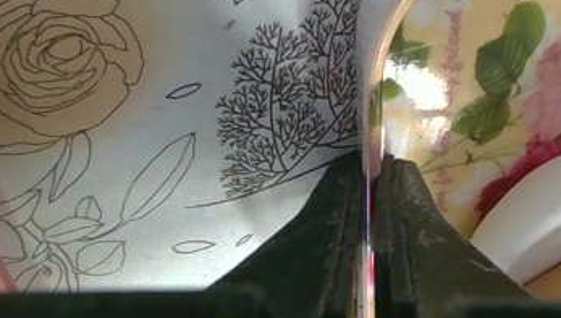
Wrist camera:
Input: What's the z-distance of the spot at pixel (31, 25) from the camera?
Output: 0.104 meters.
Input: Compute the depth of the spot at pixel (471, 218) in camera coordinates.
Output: 0.181 meters, roughly.
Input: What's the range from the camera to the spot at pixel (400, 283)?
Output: 0.080 meters from the camera.
